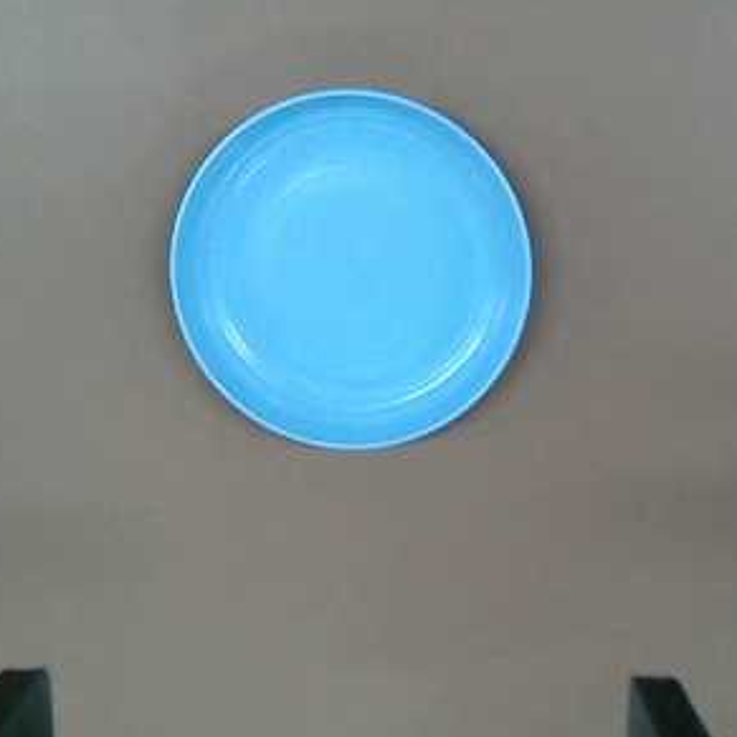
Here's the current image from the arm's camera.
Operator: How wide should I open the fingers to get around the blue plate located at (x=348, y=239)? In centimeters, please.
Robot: 19.9 centimeters
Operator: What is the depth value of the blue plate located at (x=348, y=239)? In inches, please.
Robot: 21.9 inches
